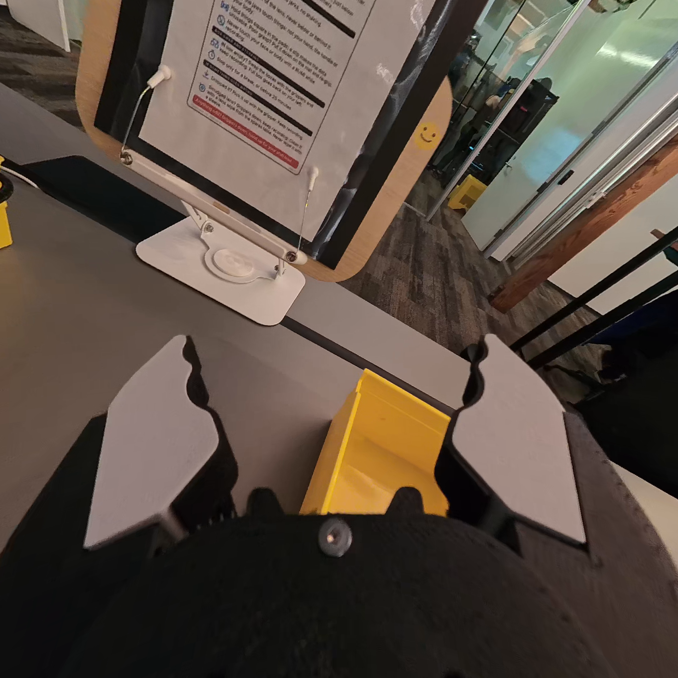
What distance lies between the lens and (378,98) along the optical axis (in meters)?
0.271

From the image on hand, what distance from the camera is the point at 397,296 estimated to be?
83.42 inches

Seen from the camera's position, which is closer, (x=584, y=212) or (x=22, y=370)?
(x=22, y=370)

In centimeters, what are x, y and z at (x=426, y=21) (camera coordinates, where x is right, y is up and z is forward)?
(7.6, 27.3, 24.5)

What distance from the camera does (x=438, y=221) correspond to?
3921mm

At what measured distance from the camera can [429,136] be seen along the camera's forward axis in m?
0.285

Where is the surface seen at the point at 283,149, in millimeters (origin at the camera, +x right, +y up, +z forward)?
(-58, 196, 294)

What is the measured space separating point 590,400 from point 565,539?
1272 mm

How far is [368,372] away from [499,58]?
415.8cm

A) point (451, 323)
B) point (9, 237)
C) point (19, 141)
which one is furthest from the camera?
point (451, 323)

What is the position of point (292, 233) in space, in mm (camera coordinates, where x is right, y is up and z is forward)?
(-53, 120, 322)

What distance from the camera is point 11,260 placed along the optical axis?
31.6cm

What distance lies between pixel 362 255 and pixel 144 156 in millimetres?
254

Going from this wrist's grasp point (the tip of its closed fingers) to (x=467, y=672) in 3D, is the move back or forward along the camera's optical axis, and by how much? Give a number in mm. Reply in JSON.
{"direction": "back", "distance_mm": 108}

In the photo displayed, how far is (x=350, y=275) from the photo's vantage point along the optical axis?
1.132ft

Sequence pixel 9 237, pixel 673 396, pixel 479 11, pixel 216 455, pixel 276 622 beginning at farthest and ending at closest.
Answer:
pixel 673 396 > pixel 9 237 > pixel 479 11 > pixel 216 455 > pixel 276 622

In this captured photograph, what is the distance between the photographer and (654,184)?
198.3cm

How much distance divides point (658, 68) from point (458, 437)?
4.531m

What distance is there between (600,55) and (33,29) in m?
5.294

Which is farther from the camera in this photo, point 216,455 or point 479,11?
point 479,11

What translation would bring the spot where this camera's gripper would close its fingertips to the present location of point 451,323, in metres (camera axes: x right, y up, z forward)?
(0.885, 0.117, 2.090)

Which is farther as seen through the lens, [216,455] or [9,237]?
[9,237]

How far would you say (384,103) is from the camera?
0.273 m

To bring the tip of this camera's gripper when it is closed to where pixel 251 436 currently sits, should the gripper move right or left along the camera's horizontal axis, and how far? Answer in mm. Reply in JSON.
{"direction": "left", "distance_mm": 97}

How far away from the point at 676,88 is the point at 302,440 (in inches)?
175.60

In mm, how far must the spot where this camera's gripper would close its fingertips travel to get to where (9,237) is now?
421

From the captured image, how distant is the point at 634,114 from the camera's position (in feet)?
8.867
